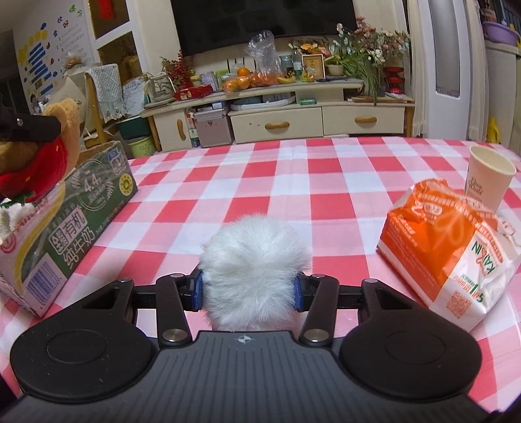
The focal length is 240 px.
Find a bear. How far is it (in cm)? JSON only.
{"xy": [42, 152], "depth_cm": 12.3}
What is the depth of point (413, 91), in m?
1.071
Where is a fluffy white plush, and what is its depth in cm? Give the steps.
Location: (253, 260)
Endpoints: (203, 272), (299, 272)
Apparent size = 299 - 203 = 96 px
Actual size ≈ 4.8 cm
Depth = focal length · actual size / apparent size = 240 · 4.8 / 96 = 12.0 cm
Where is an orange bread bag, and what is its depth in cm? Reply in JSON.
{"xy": [449, 247], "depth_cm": 12.4}
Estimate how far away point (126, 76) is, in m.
1.567
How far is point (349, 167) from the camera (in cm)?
35.5
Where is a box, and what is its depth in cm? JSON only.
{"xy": [75, 208], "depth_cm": 26.5}
